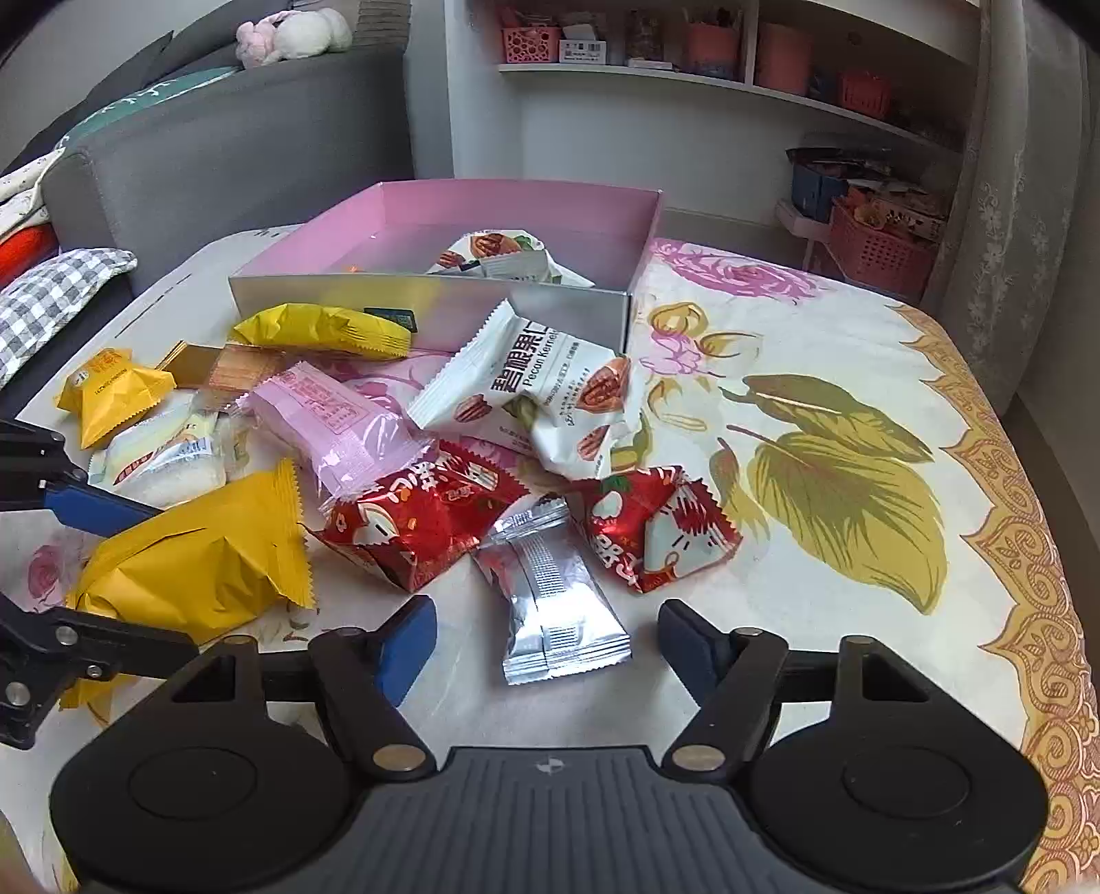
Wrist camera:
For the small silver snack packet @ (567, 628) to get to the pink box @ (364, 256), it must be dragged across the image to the left.
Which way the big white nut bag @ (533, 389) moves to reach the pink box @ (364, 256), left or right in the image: left.
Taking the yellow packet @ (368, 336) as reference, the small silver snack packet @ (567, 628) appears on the right side in the photo.
